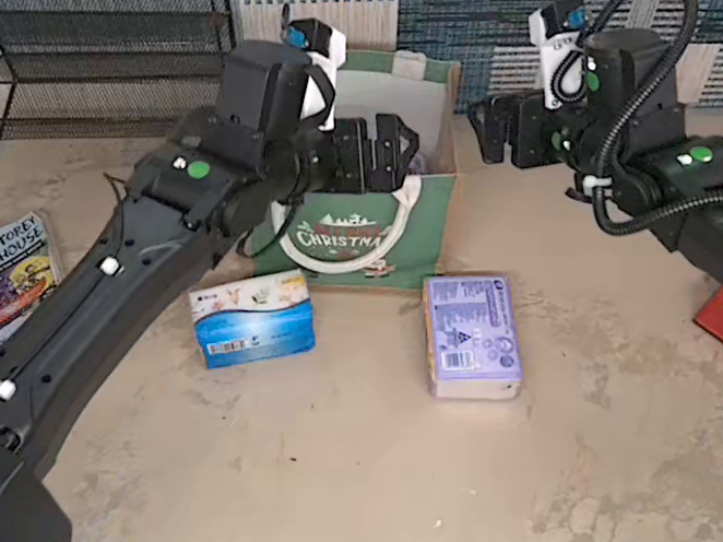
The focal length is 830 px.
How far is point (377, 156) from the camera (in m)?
0.705
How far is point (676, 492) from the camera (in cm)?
88.2
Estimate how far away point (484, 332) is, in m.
0.935
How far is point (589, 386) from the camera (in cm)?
96.5
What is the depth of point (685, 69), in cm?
121.8
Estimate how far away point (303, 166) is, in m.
0.663
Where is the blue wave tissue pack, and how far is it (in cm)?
(259, 318), 92.2 cm
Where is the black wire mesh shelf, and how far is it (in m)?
(46, 2), 1.110 m
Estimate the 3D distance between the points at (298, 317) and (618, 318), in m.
0.400
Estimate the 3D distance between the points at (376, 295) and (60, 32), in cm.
56.4
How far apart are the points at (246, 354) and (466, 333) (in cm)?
25.1
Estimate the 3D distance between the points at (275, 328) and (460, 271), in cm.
26.9
